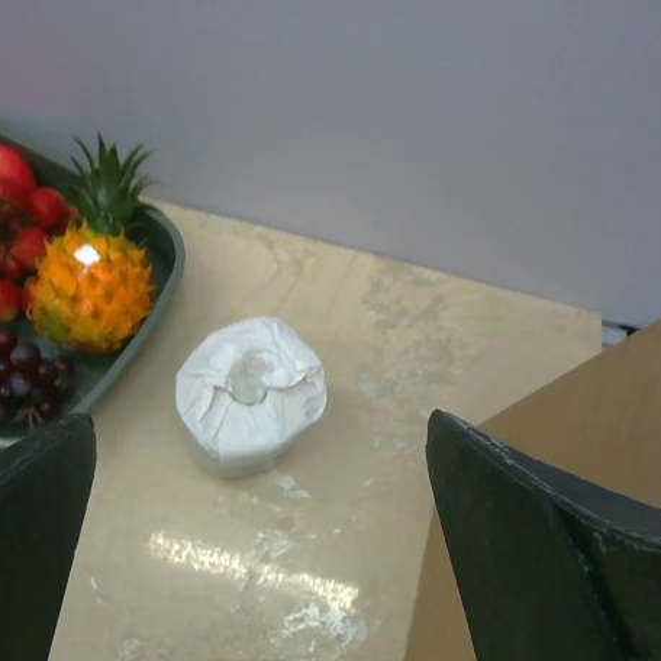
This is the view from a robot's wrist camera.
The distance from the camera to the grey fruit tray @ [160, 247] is 54.4 cm.
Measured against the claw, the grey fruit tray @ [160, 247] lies left.
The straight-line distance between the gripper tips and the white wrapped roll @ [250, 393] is 27.0 cm.
